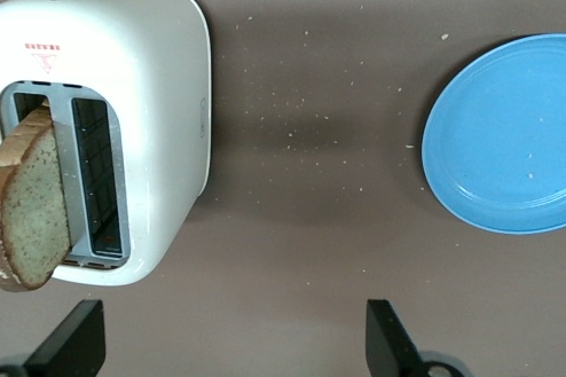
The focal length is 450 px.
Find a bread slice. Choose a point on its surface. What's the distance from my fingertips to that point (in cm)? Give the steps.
Where the fingertips would meet: at (237, 309), depth ≈ 16.4 cm
Bread slice: at (15, 216), depth ≈ 26.6 cm
Ahead = object depth - fingertip depth = 26.6 - 16.4 = 10.2 cm
Right of the fingertips ≈ -14.0 cm
Down from the fingertips ≈ -1.7 cm
Distance = √(ahead² + right² + down²) = √(10.2² + (-14.0)² + (-1.7)²) = 17.4 cm
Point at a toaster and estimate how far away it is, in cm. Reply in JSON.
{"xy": [112, 50], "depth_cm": 27.4}
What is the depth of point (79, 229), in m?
0.34
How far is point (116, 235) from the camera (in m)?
0.36
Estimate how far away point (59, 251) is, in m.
0.32
